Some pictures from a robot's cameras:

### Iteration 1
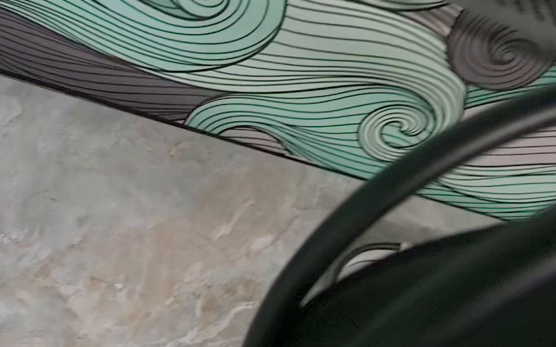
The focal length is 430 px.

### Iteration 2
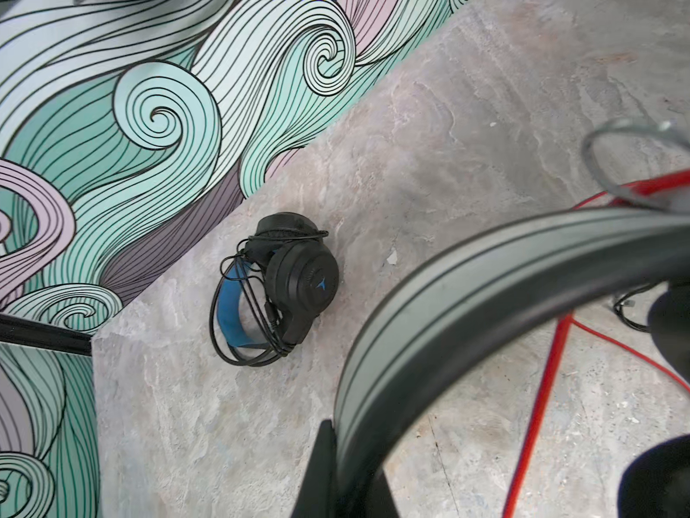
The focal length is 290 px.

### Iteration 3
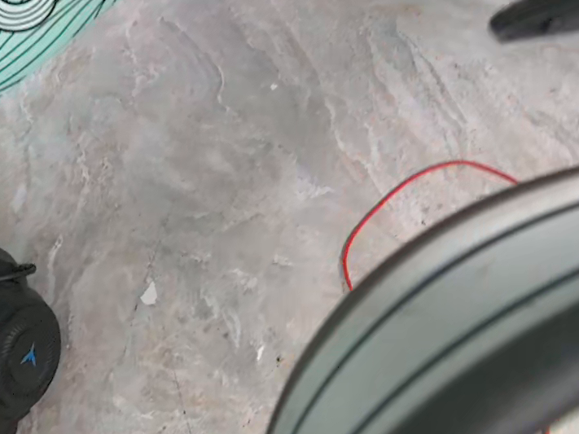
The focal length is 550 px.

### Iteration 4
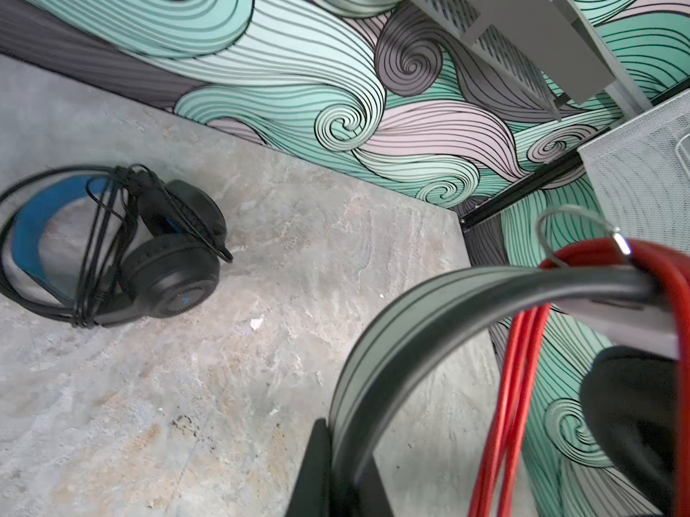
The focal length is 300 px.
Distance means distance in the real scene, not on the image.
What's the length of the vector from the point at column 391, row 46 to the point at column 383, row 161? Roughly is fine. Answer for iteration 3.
approx. 145 millimetres
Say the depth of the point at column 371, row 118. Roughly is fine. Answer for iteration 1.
approx. 571 millimetres
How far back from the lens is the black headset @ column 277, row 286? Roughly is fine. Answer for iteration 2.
approx. 356 millimetres
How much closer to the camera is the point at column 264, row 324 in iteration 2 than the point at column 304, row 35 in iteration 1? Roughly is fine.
111 millimetres
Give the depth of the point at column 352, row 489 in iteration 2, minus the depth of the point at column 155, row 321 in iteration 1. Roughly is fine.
-365 millimetres
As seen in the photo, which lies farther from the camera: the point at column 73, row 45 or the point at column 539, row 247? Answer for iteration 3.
the point at column 73, row 45
